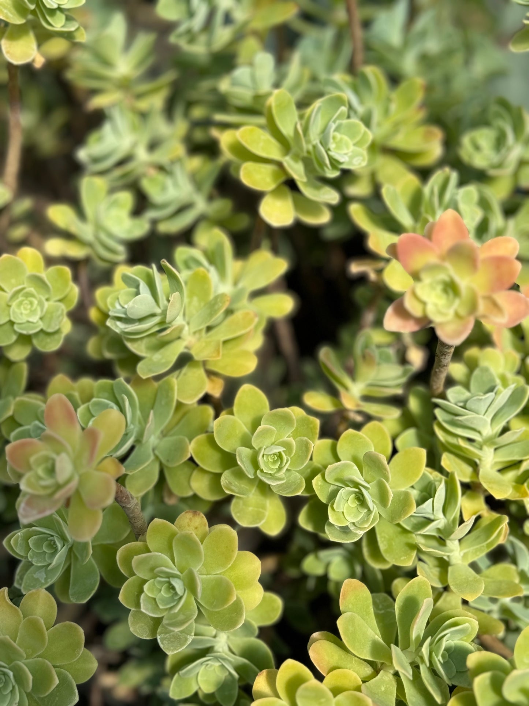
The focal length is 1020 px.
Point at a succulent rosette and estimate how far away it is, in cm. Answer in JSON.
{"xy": [172, 328], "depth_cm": 46.4}
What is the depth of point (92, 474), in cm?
39.0
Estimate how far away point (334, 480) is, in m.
0.45
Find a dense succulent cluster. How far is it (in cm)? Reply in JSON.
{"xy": [187, 580], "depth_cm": 42.6}
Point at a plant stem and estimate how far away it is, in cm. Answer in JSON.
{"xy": [440, 368], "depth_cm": 45.0}
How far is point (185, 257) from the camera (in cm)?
51.6
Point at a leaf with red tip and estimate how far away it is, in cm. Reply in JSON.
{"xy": [496, 274], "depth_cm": 39.9}
